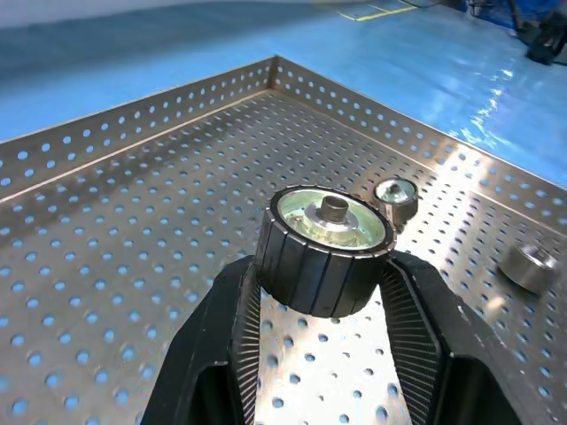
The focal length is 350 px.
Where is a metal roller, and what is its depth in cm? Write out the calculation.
Position in the image: (324, 247)
Edges: (261, 227), (379, 276)
Apparent span = sqrt((379 - 261)^2 + (276 - 227)^2) = 128 px
Physical span ≈ 3.3 cm
Depth = focal length * physical span / apparent span = 350 * 3.3 / 128 = 9.0 cm
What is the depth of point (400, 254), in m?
0.090
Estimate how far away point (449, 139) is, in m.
0.343
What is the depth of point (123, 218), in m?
0.233
